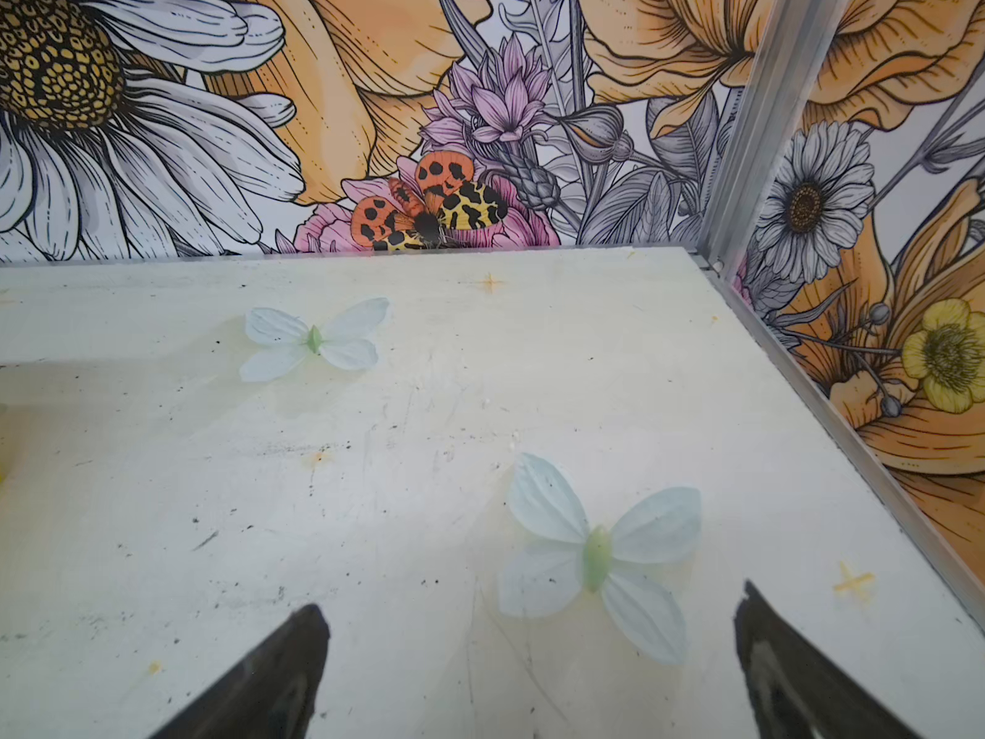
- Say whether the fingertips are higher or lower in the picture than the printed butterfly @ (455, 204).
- lower
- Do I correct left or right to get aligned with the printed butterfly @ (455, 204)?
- left
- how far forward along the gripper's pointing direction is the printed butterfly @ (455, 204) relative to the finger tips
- 38.0 cm
